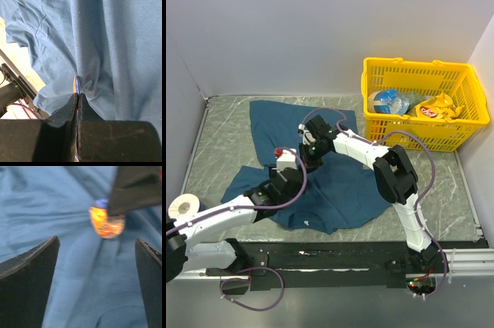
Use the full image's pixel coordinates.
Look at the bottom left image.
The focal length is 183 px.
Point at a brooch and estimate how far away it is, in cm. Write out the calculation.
Position in the image: (106, 222)
Endpoints: (91, 206), (119, 234)
Size in pixels = sqrt((119 - 91)^2 + (234 - 206)^2) = 40 px
Real size: about 4.5 cm
Distance = focal length * real size / size in pixels = 183 * 4.5 / 40 = 20.6 cm
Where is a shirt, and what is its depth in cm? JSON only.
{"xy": [48, 168], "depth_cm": 25.6}
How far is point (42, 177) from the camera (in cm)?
25.5
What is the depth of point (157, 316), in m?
0.089
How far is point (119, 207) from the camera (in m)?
0.175
